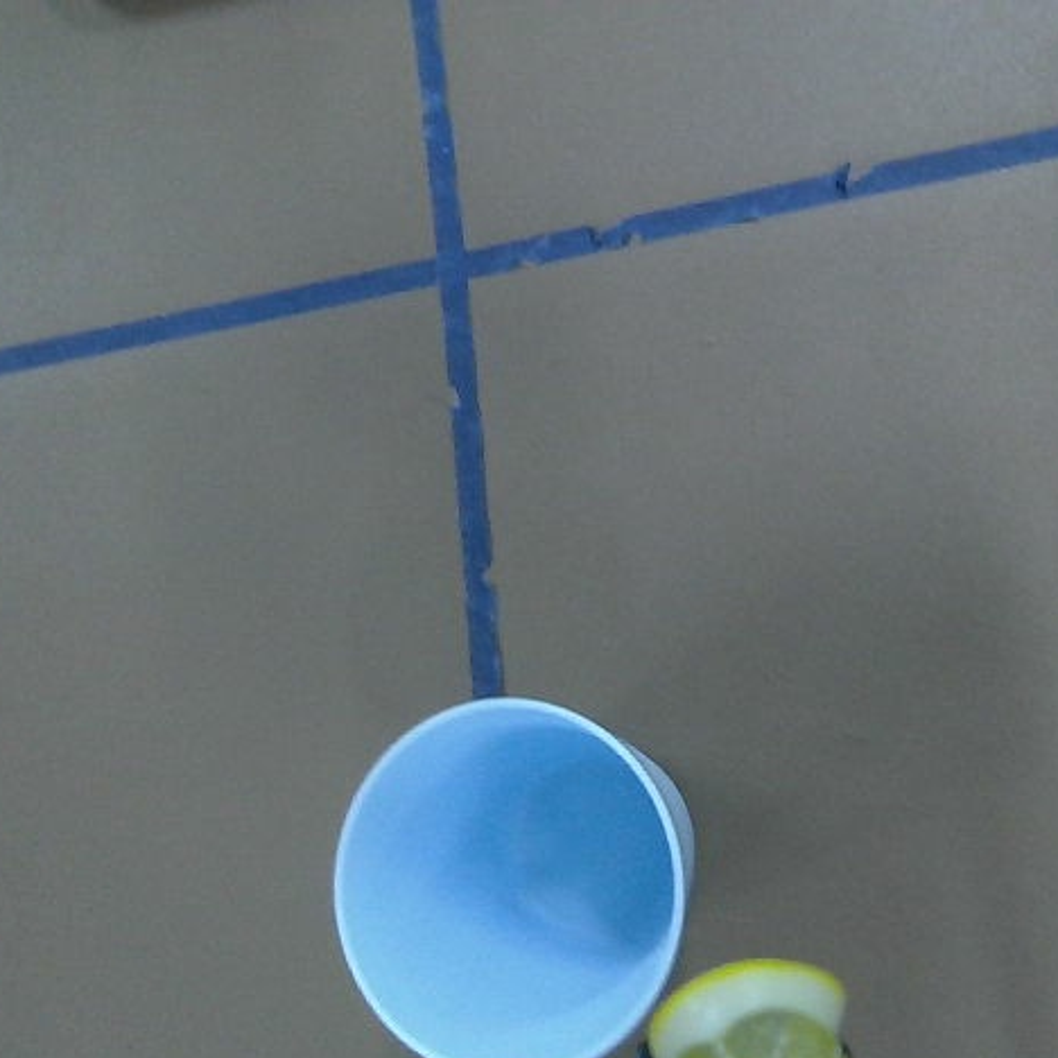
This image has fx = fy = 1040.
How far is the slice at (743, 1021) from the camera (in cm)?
14.5
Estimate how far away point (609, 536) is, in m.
0.318
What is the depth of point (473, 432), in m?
0.332
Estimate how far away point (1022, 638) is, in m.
0.290
